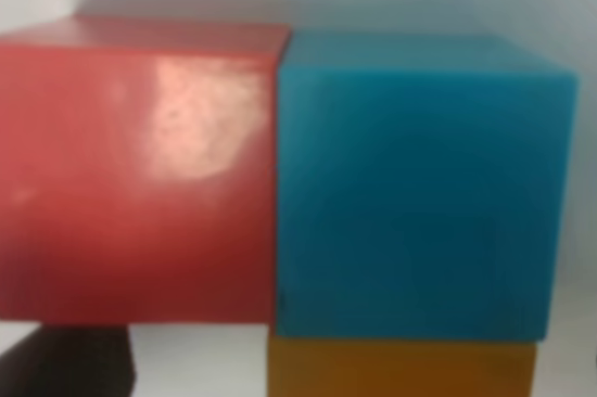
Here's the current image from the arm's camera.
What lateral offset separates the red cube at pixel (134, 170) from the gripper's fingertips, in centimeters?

left: 3.3

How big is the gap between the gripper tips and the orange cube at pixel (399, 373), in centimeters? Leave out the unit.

1.7

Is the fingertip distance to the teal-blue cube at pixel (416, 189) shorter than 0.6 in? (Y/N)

N

